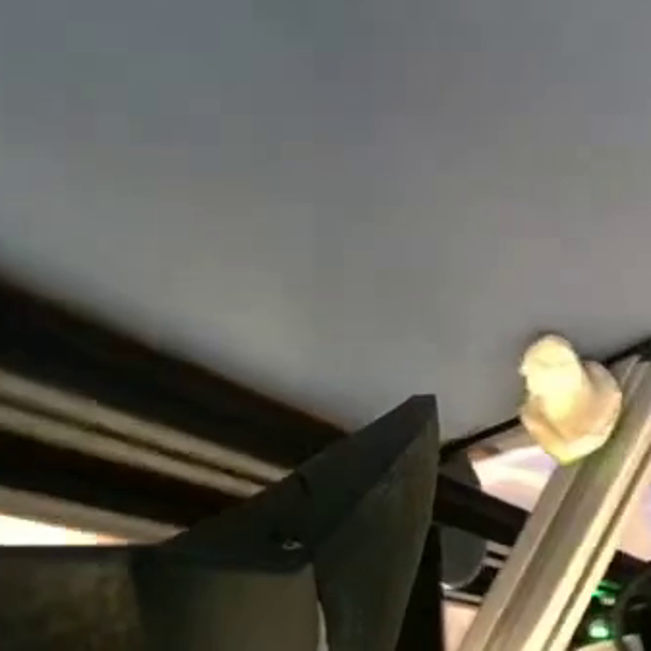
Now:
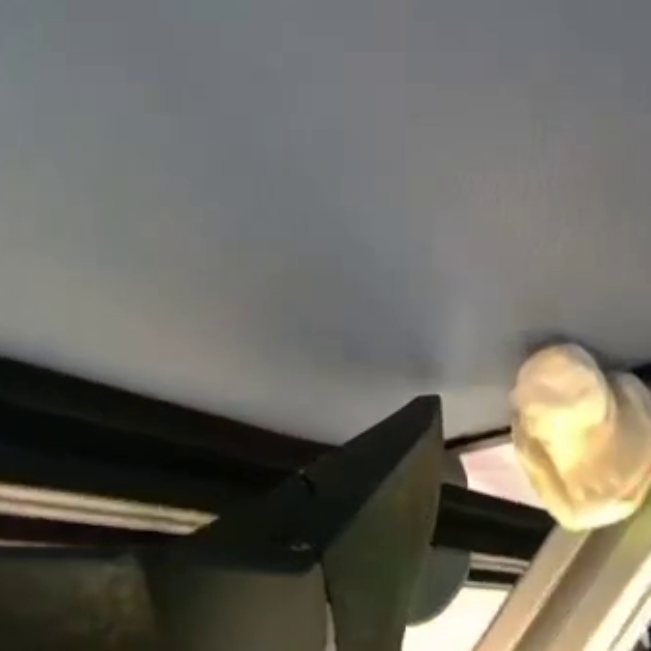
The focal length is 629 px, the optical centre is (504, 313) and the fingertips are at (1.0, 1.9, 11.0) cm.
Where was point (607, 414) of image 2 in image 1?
[582, 381]
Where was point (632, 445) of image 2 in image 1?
[600, 402]
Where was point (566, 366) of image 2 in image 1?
[554, 346]
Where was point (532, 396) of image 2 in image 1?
[532, 364]
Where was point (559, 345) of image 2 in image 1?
[549, 335]
